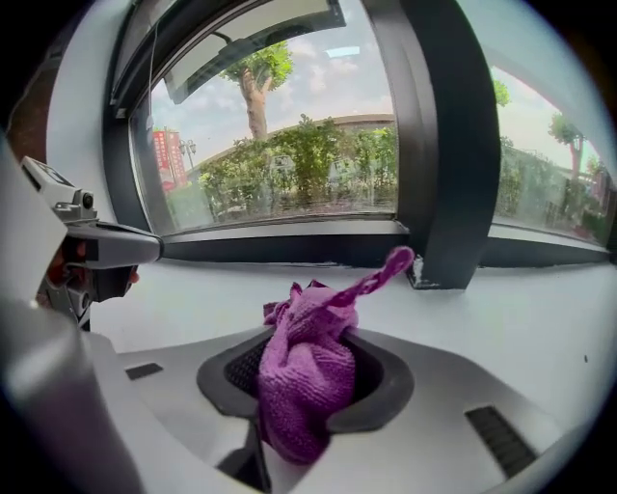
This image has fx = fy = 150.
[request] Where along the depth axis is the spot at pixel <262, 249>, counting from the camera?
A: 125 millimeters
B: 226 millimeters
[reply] B
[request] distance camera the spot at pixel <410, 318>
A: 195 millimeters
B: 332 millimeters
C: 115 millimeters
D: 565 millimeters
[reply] C
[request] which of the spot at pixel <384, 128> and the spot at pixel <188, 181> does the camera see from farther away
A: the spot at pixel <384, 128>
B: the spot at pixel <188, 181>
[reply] B
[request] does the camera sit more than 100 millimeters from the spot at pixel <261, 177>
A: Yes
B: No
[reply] A
